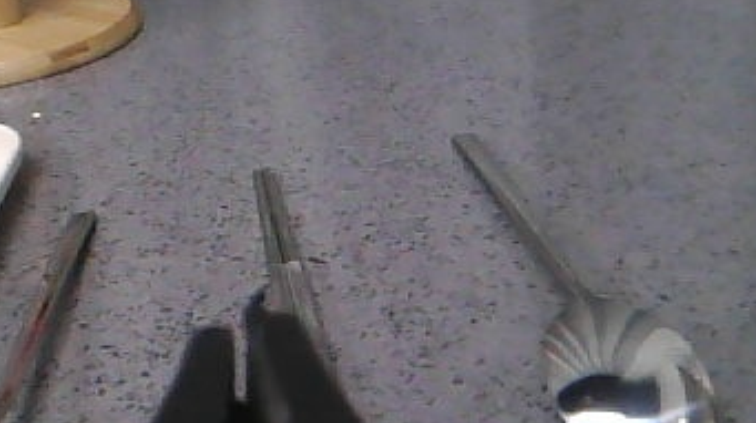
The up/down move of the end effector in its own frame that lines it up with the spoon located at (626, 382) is 3.2 inches down.
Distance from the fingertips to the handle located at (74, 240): 10.2 inches.
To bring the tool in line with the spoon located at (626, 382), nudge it right.
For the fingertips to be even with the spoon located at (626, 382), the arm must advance 4.8 inches.
